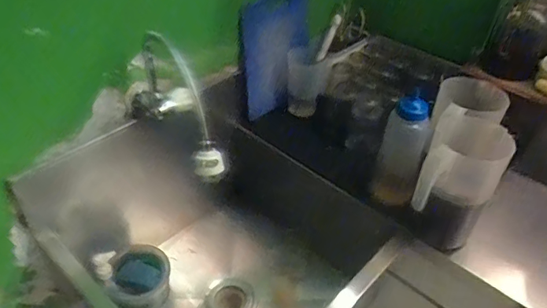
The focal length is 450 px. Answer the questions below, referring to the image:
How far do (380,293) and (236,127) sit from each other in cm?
59.5

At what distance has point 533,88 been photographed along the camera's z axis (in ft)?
3.27

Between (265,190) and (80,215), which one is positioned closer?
(80,215)

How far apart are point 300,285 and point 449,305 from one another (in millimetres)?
350

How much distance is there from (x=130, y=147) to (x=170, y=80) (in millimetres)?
390

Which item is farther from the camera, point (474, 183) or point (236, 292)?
point (236, 292)

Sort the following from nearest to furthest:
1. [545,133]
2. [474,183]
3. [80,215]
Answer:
1. [474,183]
2. [545,133]
3. [80,215]

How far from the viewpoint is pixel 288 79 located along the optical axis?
1.15m

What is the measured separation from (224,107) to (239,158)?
0.513 feet

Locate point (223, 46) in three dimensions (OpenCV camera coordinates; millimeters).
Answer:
(-122, -264, 1107)

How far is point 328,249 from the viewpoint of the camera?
3.527 ft

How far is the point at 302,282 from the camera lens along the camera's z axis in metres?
1.14

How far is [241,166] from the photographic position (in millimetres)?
1264

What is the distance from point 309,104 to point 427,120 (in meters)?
0.39

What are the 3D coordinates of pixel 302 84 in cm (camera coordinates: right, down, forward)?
(7.4, -17.8, 116.3)

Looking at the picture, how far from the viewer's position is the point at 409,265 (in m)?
0.97

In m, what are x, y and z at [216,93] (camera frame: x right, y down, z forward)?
(-0.149, -0.158, 1.179)

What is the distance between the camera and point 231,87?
1173mm

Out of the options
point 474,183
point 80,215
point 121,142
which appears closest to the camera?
point 474,183

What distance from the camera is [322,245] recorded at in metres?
1.08

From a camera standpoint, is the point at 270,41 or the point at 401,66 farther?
the point at 401,66

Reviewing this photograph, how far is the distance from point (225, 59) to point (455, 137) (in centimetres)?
57.5

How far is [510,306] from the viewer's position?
89.1cm
